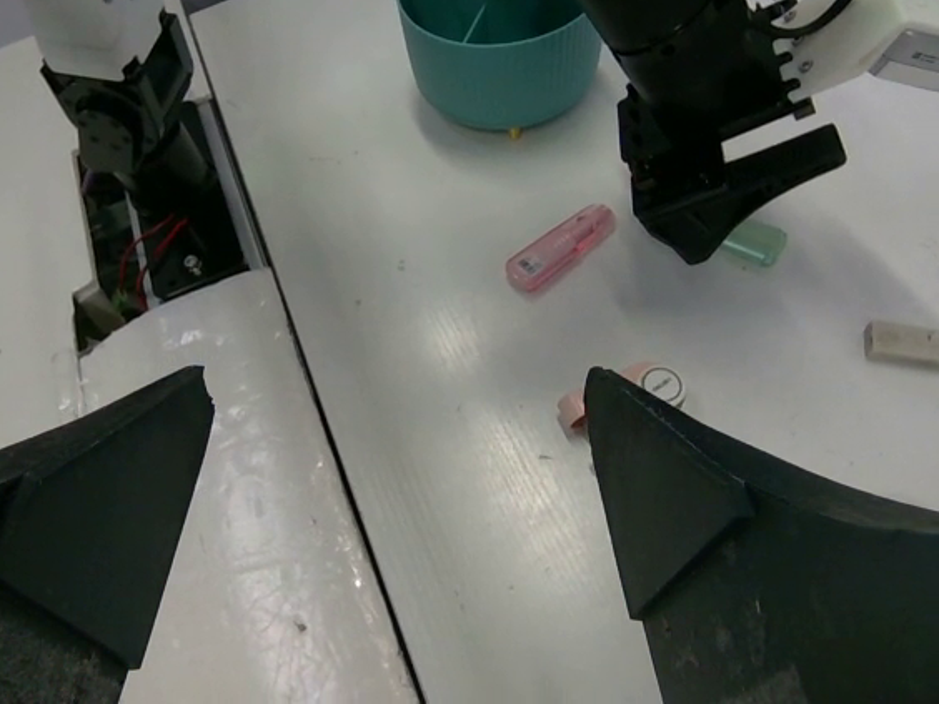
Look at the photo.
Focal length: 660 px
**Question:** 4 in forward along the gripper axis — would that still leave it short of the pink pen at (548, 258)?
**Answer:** yes

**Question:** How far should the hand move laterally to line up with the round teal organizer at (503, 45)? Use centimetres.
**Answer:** right: 5.7

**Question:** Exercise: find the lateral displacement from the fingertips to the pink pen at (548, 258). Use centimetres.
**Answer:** right: 8.8

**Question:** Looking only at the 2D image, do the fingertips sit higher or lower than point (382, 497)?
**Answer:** higher

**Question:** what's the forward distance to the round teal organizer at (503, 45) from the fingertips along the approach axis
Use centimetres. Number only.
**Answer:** 31.2

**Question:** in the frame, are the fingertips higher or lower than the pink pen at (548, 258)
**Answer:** lower

